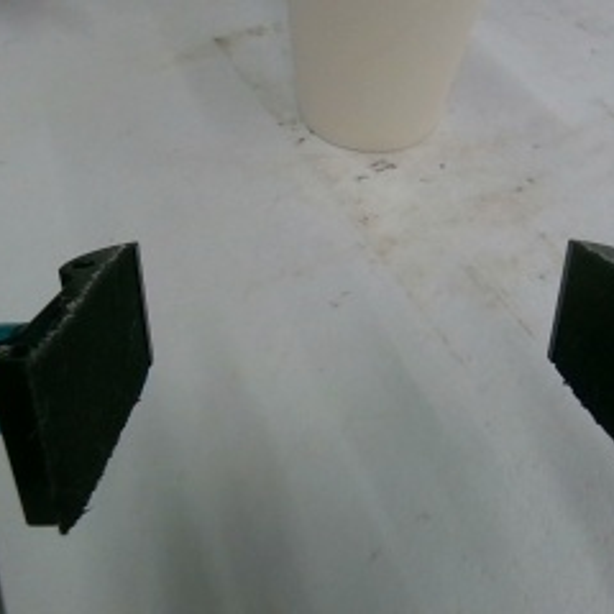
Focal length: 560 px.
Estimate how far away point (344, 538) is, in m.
0.122
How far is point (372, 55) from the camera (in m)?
0.168
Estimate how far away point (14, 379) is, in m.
0.067
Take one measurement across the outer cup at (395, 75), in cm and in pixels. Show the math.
Actual size ≈ 5.3 cm
Endpoints: (295, 75), (454, 75)
Size in the image = 454 - 295 = 159 px
